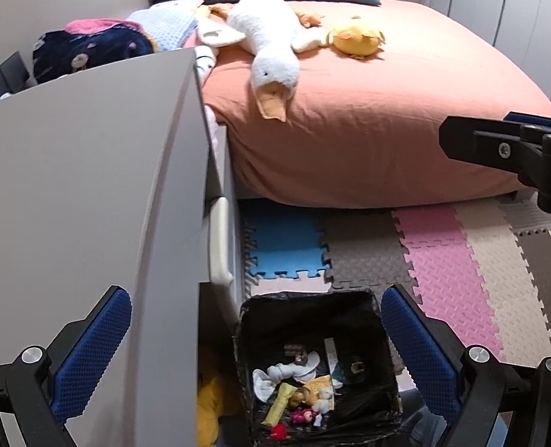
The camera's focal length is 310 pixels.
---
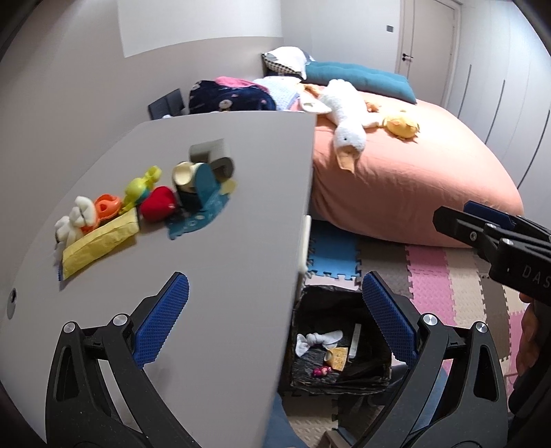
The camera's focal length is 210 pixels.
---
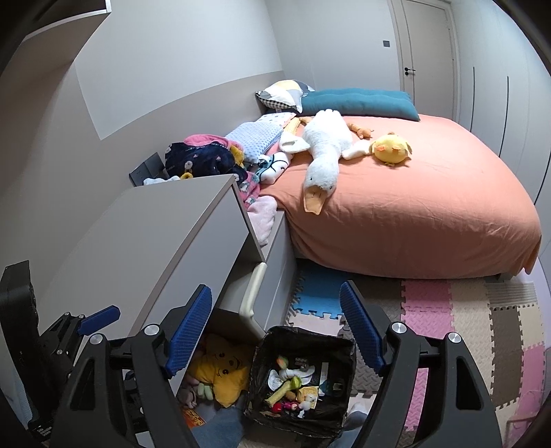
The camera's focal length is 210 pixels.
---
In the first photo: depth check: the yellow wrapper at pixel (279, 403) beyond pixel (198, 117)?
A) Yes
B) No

A

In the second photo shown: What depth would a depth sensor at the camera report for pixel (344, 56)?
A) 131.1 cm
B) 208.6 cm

B

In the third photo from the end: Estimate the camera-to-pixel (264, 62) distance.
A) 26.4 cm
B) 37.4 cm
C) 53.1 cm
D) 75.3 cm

D

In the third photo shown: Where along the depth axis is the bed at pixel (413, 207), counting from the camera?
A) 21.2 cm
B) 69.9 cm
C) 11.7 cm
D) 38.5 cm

B

